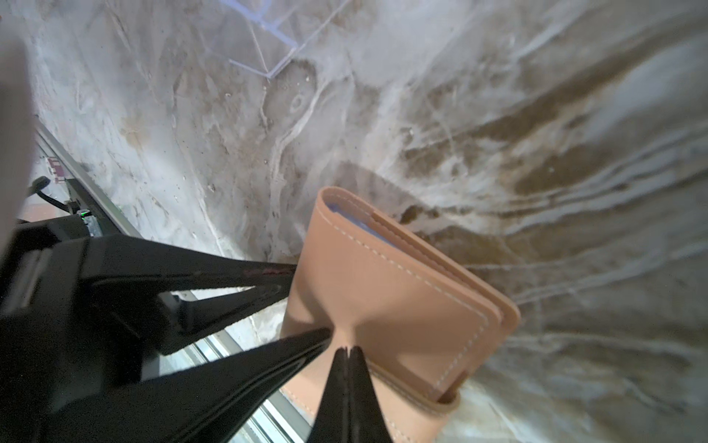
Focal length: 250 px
Q: Next: the spot at 560,129 or the spot at 70,152, which is closer to the camera?
A: The spot at 560,129 sits closer.
Q: Quick one: depth of the spot at 409,79? Measure in inches.
A: Looks like 3.2 inches.
Q: What distance is there between the spot at 70,152 and the card holder at 402,299? Measure in inches.
A: That's roughly 19.3 inches.
Q: Which of the two, the card holder at 402,299 or the spot at 106,155, is further from the camera?
A: The spot at 106,155 is deeper.
